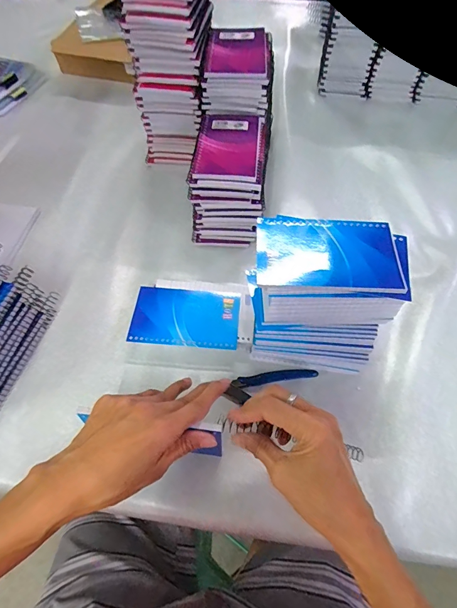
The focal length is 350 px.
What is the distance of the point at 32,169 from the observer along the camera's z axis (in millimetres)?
627

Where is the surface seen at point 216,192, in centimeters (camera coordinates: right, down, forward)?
(-1.5, -14.7, 46.3)

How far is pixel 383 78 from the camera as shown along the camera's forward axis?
70.7cm

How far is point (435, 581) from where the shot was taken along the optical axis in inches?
38.61

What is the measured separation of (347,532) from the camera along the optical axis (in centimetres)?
24.2

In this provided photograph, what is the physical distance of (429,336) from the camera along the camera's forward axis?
438 mm

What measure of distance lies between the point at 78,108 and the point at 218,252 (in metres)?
0.47

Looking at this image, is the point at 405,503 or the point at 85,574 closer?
the point at 405,503

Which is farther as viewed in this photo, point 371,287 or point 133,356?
point 133,356

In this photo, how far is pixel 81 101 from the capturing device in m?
0.72

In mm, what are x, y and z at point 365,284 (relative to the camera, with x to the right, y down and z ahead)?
(121, -17, 312)

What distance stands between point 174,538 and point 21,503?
353mm

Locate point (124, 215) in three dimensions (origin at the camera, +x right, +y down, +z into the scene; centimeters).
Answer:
(-16.5, -14.0, 56.0)

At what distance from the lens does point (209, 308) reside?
450 mm

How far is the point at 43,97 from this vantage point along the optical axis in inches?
28.93

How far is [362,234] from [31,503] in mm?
351

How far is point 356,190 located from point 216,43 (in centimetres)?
30.8

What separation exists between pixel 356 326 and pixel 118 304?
0.30 metres

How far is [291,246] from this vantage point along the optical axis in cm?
33.3

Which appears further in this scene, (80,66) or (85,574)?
(80,66)

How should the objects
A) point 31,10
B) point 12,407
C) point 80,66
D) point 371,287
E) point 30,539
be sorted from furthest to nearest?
1. point 31,10
2. point 80,66
3. point 12,407
4. point 371,287
5. point 30,539

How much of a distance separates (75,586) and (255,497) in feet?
0.94

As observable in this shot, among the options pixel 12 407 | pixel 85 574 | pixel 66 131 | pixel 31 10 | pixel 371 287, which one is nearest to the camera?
pixel 371 287
